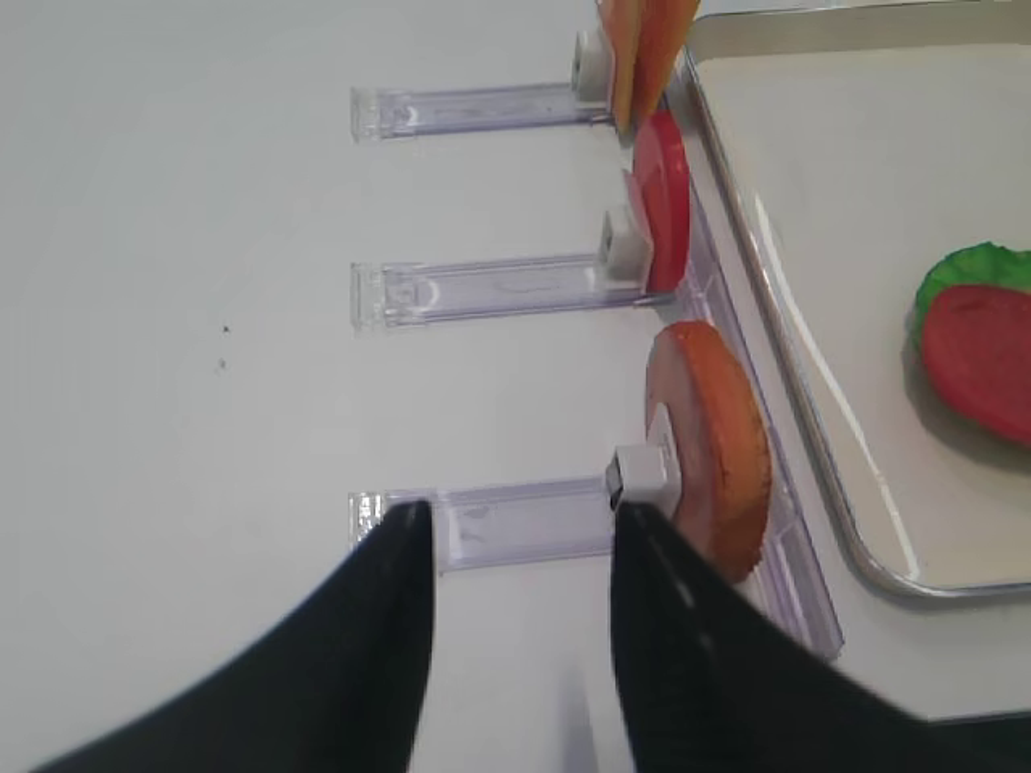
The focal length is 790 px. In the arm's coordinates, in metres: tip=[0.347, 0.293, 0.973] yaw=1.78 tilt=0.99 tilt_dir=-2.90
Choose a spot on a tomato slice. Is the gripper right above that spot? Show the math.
Tomato slice: at (661, 179)
Spot straight below the gripper: (539, 749)
Error right in the picture ≈ 0.058 m
Error up in the picture ≈ 0.212 m
Picture right, in the arm's axes = (cos(yaw), sin(yaw)) = (cos(1.78), sin(1.78)) = (-0.208, 0.978)
Picture up, in the arm's axes = (-sin(yaw), cos(yaw)) = (-0.978, -0.208)
Move = error right × picture right + error up × picture up = 0.058 × (-0.208, 0.978) + 0.212 × (-0.978, -0.208) = (-0.219, 0.013) m
Target = tip + move = (0.347, 0.293) + (-0.219, 0.013) = (0.128, 0.306) m
Distance to move = √((-0.219)² + 0.013²) = 0.219 m
Lined up (within 0.02 m)? 0.219 ≥ 0.02, so no
